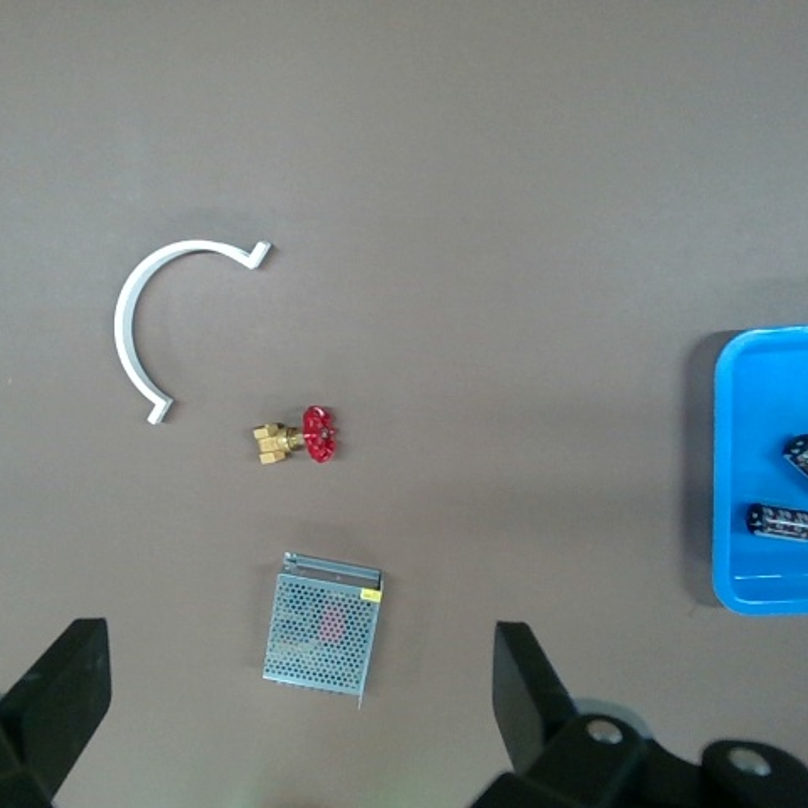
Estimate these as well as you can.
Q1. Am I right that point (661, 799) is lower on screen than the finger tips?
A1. Yes.

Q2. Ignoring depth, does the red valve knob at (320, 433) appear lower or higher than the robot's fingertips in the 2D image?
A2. The red valve knob at (320, 433) is higher in the 2D image.

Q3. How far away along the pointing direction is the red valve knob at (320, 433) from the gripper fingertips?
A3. Around 426 mm to go.

